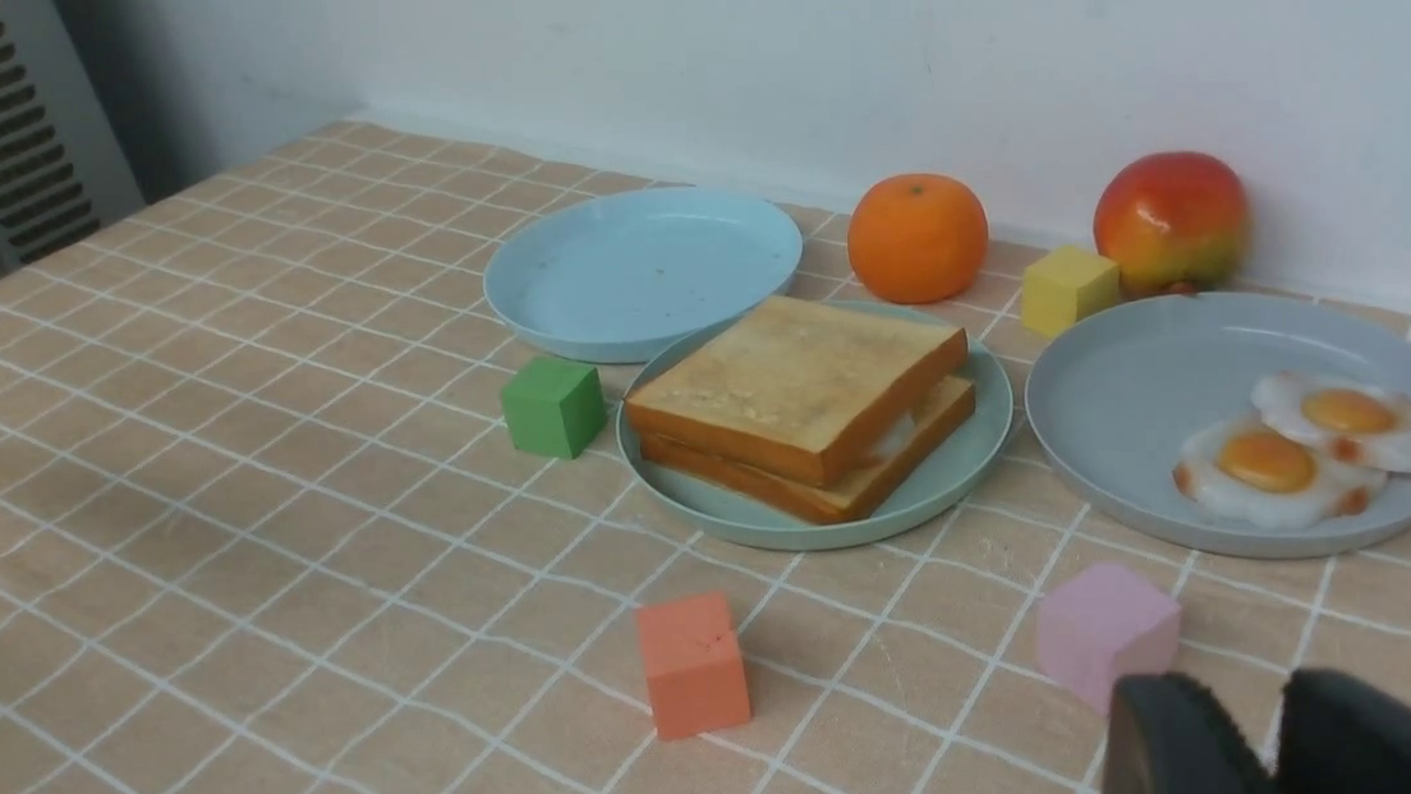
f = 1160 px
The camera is 13.1 in above the table.
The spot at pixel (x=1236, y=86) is 3.8 in above the table.
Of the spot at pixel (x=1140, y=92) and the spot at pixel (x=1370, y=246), the spot at pixel (x=1140, y=92) is higher.
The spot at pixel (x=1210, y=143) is 2.6 in above the table.
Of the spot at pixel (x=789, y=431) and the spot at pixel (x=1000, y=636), the spot at pixel (x=789, y=431) is higher.
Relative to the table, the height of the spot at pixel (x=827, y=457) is 1.6 in.
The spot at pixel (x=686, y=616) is 1.3 in above the table.
